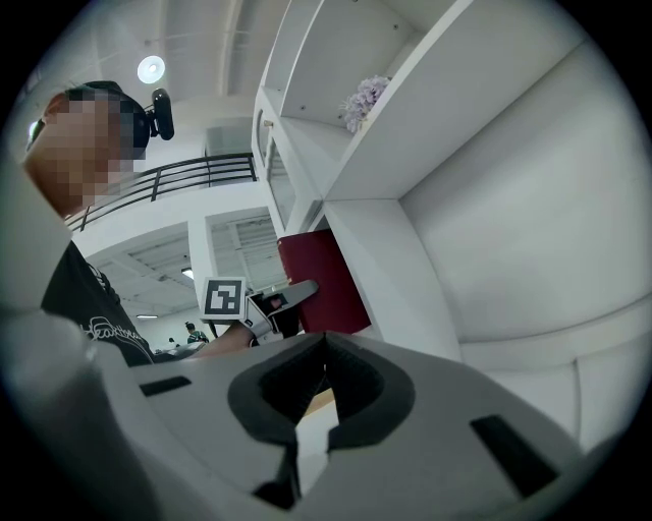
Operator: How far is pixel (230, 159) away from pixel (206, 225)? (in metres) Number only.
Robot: 1.53
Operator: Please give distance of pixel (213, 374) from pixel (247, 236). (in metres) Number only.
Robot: 2.78
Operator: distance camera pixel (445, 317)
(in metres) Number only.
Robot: 0.30
